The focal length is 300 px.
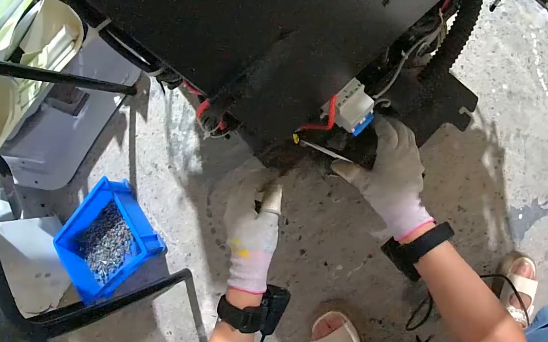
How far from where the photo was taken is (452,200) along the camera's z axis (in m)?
0.528

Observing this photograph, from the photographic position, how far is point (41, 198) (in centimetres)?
71.6

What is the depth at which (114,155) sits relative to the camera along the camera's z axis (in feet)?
2.250

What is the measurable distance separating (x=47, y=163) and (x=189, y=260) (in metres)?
0.526

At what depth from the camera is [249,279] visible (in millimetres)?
329

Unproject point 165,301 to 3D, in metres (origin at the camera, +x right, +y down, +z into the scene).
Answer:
(-0.260, 0.307, 0.630)

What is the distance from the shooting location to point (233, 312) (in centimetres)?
32.4

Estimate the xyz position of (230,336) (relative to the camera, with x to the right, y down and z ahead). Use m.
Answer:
(-0.057, 0.196, 0.317)

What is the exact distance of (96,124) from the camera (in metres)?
0.703

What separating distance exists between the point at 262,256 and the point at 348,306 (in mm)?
326

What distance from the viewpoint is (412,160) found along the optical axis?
0.336 meters

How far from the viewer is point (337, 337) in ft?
1.585

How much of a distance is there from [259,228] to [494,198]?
49.6 cm

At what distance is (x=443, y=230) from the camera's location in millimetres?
319

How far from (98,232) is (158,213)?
0.651 feet

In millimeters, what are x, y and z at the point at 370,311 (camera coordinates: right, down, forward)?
(183, 290, 540)
